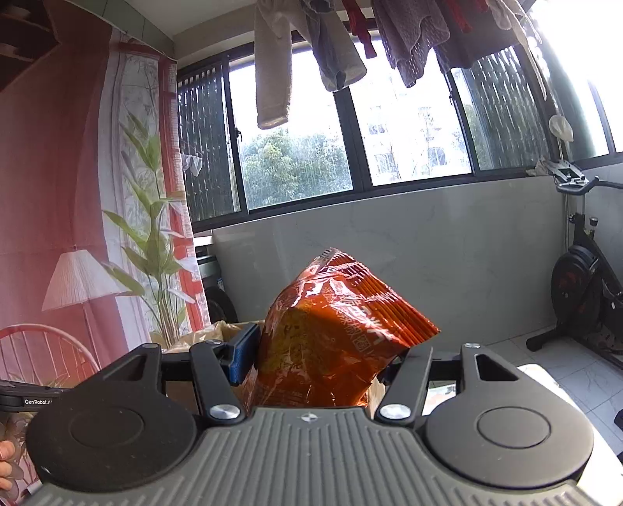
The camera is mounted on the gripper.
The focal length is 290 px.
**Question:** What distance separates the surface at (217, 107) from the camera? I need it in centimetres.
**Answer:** 178.5 cm

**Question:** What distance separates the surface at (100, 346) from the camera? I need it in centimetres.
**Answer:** 54.2 cm

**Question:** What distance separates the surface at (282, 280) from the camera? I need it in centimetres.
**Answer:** 164.2 cm

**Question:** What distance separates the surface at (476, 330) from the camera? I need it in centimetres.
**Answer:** 151.6 cm

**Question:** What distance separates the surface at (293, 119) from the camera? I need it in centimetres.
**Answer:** 168.2 cm

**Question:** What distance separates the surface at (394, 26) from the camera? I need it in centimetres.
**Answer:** 110.1 cm

